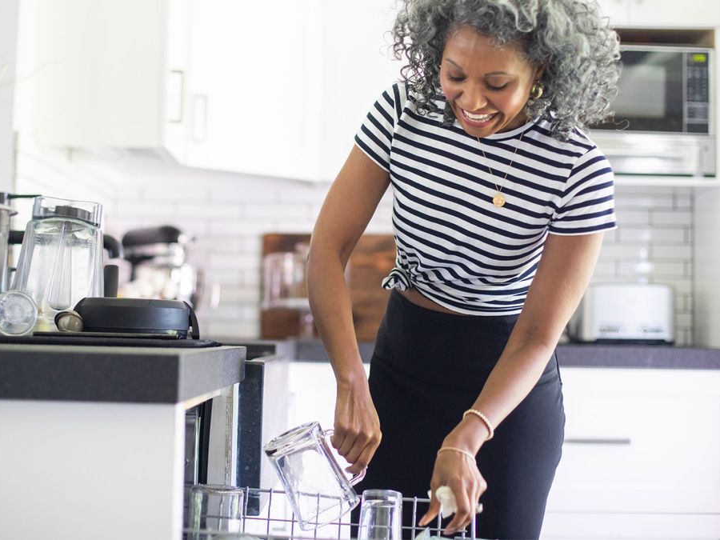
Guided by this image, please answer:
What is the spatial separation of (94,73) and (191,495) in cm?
175

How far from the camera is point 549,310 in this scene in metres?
1.20

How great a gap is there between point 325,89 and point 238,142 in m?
0.37

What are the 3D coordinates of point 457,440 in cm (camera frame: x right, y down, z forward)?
(10, 18, 101)

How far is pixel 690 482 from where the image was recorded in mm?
2578

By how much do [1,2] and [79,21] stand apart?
201 millimetres

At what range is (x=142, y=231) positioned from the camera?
2.80 m

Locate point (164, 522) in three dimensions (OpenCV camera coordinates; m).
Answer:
(-0.16, 0.20, 0.77)

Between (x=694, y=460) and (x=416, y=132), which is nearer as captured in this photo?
(x=416, y=132)

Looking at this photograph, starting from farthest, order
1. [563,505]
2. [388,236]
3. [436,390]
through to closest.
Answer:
[388,236] > [563,505] > [436,390]

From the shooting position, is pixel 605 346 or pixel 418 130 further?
pixel 605 346

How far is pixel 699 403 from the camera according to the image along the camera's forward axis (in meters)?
2.59

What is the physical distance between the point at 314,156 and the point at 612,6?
0.98 metres

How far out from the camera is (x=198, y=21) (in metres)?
2.53

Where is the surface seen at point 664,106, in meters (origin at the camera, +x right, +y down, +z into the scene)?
(0.89, -0.48, 2.86)

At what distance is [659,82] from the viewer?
2.86 meters

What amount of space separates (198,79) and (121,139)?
0.87ft

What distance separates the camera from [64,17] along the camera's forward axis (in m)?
2.45

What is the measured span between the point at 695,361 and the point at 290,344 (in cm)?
108

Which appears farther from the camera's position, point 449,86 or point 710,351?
point 710,351

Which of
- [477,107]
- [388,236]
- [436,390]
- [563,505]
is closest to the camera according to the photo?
[477,107]

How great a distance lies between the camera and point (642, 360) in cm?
256

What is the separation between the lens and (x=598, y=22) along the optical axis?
1.25 m
